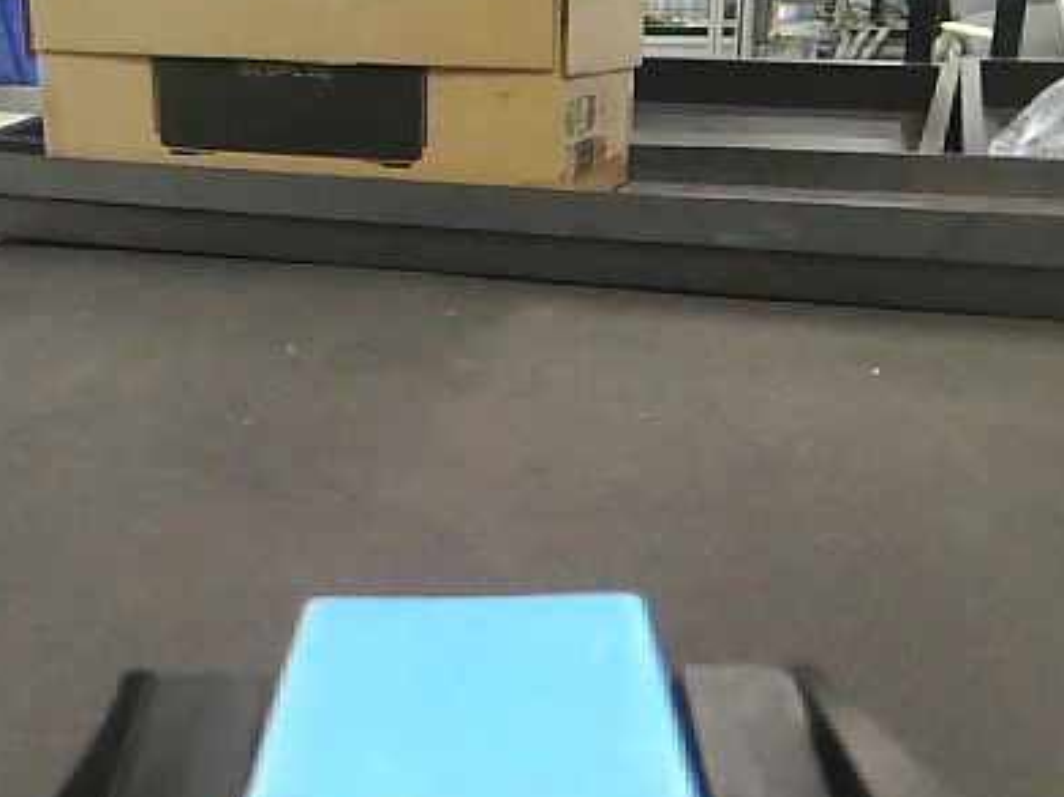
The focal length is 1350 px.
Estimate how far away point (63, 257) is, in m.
1.157
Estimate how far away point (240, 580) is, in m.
0.684
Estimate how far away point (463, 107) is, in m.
1.031
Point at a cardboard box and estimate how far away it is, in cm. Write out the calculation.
Pixel: (390, 31)
Opposite edges: (32, 14), (641, 38)
Size in the image = sqrt((641 - 32)^2 + (38 - 14)^2) = 609 px
True size: about 50.4 cm
Depth = focal length * true size / size in the image = 1350 * 50.4 / 609 = 111.7 cm
